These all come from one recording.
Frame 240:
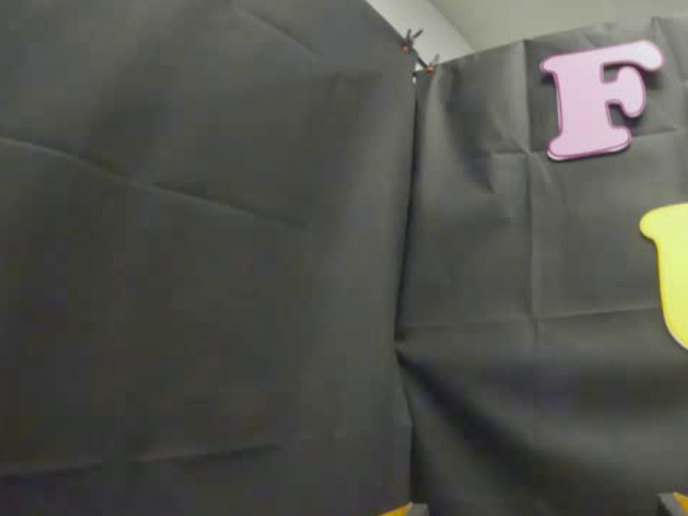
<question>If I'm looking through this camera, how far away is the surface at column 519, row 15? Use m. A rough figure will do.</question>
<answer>About 2.25 m.</answer>
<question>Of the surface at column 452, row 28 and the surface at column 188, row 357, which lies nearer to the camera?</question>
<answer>It's the surface at column 188, row 357.</answer>
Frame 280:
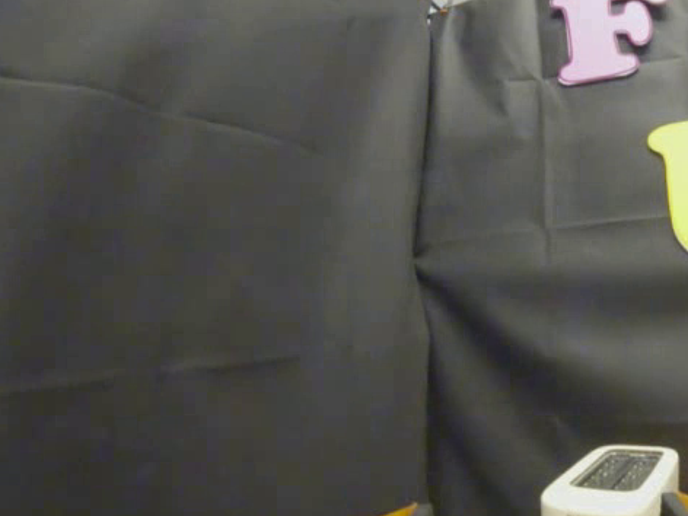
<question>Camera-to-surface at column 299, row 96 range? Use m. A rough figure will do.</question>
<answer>About 0.85 m from the camera.</answer>
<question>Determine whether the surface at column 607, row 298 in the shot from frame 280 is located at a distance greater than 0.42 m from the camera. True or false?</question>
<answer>true</answer>
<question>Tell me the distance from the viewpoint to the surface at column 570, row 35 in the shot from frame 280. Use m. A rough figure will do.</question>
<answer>Roughly 0.92 m.</answer>
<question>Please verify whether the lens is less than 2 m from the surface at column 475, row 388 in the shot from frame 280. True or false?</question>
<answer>true</answer>
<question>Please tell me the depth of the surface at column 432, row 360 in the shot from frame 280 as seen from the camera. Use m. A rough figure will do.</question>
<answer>Somewhere near 0.94 m.</answer>
